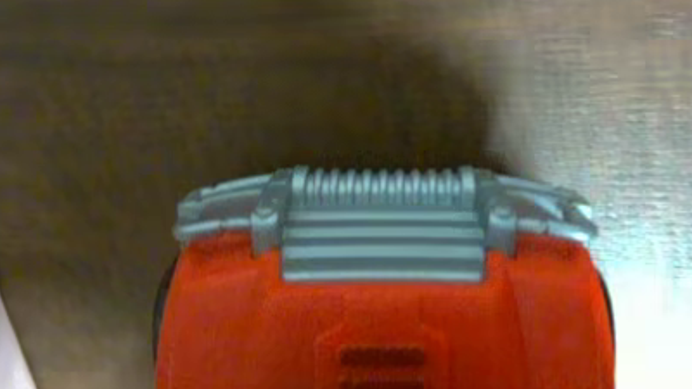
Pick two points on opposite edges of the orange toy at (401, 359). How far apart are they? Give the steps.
True size: about 5.7 cm
Endpoints: (158, 359), (613, 359)
Size in the image = 613 - 158 = 455 px
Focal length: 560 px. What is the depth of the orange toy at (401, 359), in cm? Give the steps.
Distance = focal length * true size / size in the image = 560 * 5.7 / 455 = 7.0 cm
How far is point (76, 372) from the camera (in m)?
0.114
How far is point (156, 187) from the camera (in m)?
0.098
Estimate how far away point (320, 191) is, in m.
0.078
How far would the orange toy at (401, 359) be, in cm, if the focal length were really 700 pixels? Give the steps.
Distance = focal length * true size / size in the image = 700 * 5.7 / 455 = 8.8 cm
